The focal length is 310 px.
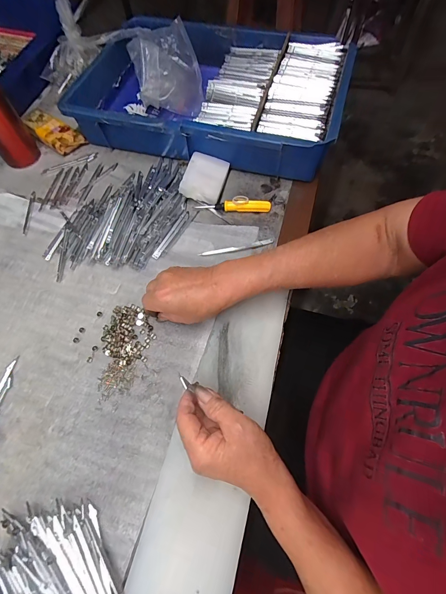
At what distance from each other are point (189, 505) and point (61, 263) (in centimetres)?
34.1

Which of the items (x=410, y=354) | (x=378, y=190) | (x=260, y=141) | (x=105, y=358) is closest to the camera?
(x=410, y=354)

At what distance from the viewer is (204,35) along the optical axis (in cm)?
54.8

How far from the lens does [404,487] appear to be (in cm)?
20.3

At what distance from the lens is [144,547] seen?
0.935 ft

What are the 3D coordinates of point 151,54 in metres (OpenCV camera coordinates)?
(-0.113, -0.384, 0.483)

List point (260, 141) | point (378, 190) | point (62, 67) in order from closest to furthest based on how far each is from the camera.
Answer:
point (260, 141)
point (62, 67)
point (378, 190)

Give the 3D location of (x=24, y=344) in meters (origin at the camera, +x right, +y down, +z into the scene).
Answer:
(-0.246, 0.059, 0.379)

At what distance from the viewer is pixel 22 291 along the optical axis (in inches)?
16.22

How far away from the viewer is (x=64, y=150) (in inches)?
20.03

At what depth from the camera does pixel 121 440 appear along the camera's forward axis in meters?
0.332

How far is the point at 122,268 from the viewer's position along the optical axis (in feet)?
1.377

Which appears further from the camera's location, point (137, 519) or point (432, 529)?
point (137, 519)

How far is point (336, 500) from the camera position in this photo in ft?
0.897

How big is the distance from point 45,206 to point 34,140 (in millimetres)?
137

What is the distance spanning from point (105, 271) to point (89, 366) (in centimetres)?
13.0

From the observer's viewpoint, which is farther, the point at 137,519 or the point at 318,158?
the point at 318,158

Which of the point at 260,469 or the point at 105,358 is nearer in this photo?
the point at 260,469

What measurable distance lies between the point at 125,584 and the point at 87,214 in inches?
17.30

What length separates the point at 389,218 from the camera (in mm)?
306

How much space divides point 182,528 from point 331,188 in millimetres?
1300

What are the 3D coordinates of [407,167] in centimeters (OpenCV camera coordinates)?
(77.6, -54.5, 128.6)

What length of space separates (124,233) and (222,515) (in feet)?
1.167
